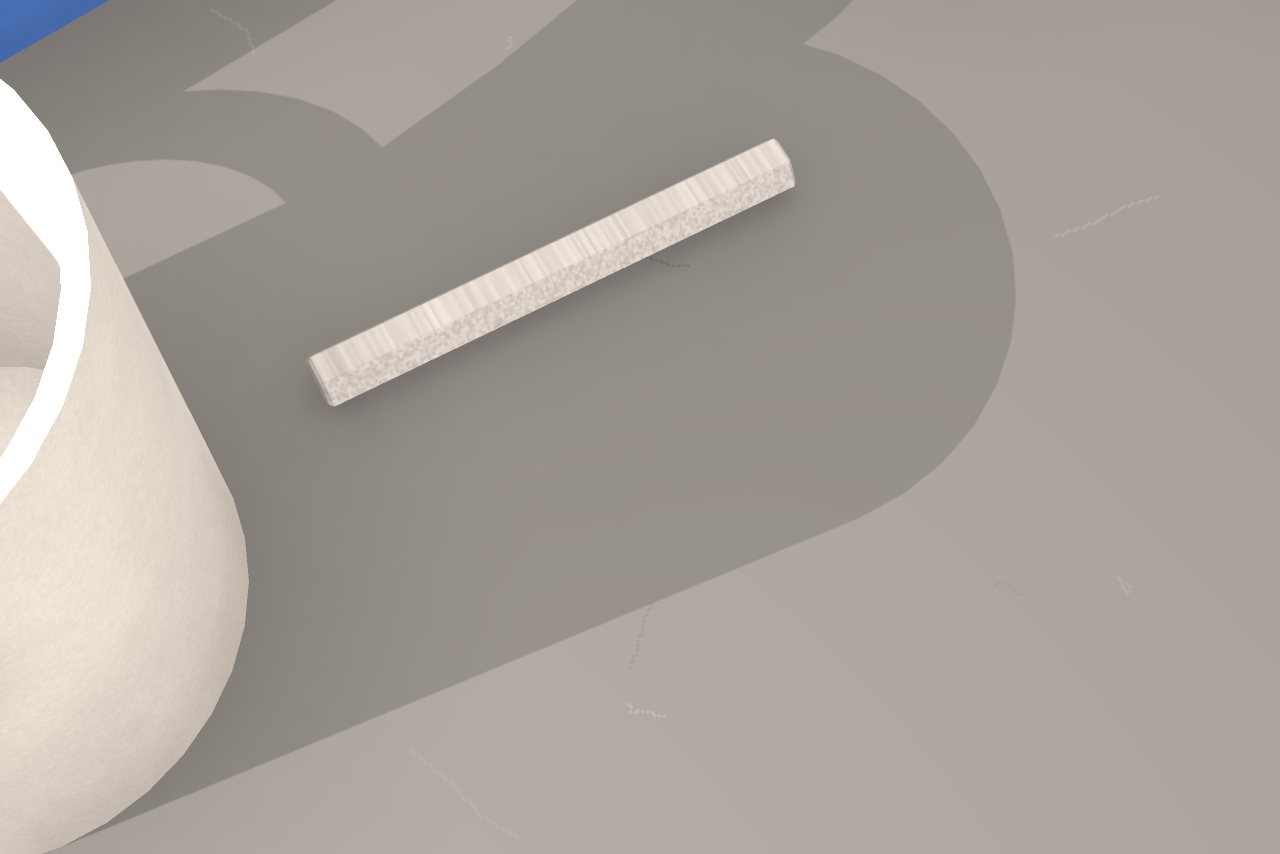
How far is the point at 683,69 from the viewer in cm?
31.3

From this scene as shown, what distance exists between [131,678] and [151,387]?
0.039 meters

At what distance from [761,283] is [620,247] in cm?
2.3

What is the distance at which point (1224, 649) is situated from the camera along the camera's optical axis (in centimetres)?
27.3

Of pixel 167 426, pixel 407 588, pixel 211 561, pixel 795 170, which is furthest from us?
pixel 795 170

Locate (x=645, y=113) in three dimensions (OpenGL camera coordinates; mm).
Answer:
(1, 50, -310)

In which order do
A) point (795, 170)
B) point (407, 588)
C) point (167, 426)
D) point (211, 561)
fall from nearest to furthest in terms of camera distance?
point (167, 426)
point (211, 561)
point (407, 588)
point (795, 170)

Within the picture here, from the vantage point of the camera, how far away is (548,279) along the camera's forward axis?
289mm

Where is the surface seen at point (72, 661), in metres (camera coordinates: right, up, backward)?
(-0.064, -0.027, -0.221)

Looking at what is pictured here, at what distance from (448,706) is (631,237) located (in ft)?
0.246

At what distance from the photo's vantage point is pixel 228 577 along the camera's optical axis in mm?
264

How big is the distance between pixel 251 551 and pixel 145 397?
0.209 feet

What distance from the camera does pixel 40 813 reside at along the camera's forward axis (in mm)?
248

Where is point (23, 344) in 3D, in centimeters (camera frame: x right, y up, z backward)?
(-8.8, 1.2, -27.9)

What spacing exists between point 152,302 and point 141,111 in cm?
3.5

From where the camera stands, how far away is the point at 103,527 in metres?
0.211

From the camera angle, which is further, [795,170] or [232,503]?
[795,170]

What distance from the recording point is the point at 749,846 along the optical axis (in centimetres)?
26.2

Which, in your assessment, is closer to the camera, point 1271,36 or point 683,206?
point 683,206

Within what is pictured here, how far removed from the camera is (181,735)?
10.34 inches

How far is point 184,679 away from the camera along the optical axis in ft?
0.832
